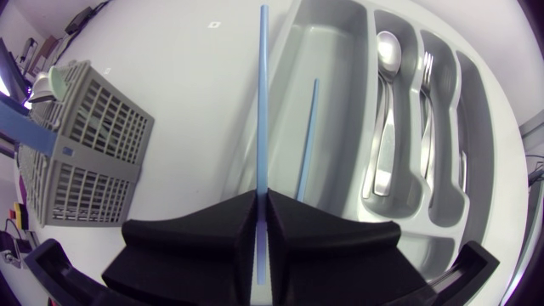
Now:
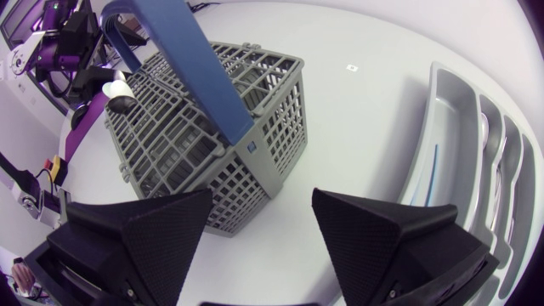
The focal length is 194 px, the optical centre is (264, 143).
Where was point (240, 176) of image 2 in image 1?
[80, 175]
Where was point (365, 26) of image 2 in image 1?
out of view
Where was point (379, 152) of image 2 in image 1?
[232, 106]
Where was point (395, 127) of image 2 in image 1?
[254, 72]
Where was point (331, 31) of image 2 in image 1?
out of view
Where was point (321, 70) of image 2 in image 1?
[182, 37]
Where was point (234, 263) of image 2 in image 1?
hidden
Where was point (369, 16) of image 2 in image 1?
out of view
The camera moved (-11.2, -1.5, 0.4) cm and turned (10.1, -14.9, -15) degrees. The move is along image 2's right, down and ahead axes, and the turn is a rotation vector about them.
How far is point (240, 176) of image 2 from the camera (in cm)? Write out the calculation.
Match in image 1: (80, 175)
Lens distortion: too large to triangulate
Estimated depth ~ 13.8 cm
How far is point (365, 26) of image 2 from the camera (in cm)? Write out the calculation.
Match in image 1: out of view, so can't triangulate
Estimated depth ~ 35.0 cm
